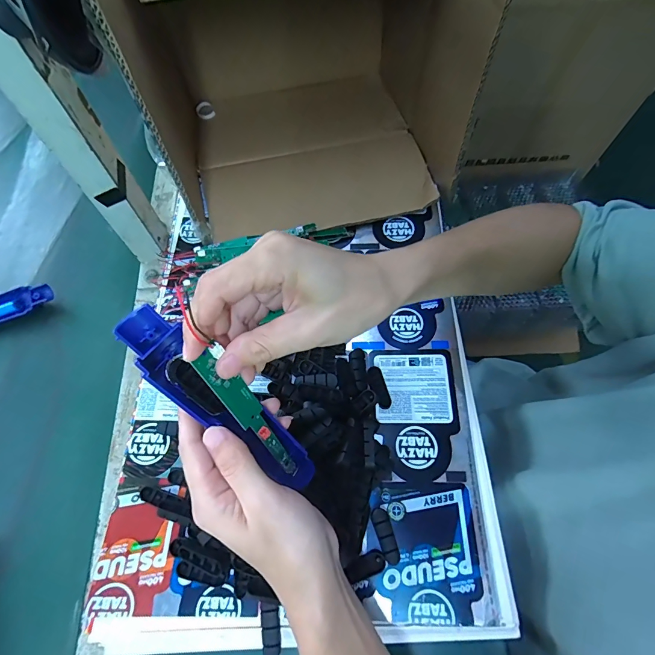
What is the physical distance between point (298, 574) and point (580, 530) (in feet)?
0.841

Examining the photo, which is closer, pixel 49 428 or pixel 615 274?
pixel 615 274

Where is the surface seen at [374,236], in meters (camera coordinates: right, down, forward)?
(0.064, -0.125, 0.500)

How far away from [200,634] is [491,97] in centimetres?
109.0

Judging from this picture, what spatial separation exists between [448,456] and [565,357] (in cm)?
79.4

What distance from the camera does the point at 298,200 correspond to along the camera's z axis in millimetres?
636

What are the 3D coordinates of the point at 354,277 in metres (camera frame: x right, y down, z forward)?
(0.016, -0.029, 0.212)

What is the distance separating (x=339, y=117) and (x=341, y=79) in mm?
108

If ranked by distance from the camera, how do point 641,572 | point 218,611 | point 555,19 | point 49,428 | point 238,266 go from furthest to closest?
1. point 555,19
2. point 49,428
3. point 218,611
4. point 641,572
5. point 238,266

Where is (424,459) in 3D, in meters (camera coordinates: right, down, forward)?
(0.102, 0.138, 0.381)

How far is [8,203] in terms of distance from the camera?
0.578 meters

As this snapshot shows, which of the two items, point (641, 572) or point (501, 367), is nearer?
point (641, 572)

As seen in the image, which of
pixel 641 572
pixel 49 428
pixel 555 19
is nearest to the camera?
pixel 641 572

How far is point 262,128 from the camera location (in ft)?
2.617

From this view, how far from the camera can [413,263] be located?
24.1 centimetres

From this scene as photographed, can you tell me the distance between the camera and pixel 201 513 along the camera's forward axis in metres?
0.222

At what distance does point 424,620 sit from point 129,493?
30.7 centimetres

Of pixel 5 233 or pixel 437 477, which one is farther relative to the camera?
pixel 5 233

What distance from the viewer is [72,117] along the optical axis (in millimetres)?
321

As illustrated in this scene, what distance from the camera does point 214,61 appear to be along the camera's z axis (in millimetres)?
596

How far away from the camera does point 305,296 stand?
20.9cm

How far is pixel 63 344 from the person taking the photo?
495mm

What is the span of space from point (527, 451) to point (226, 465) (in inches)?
13.38
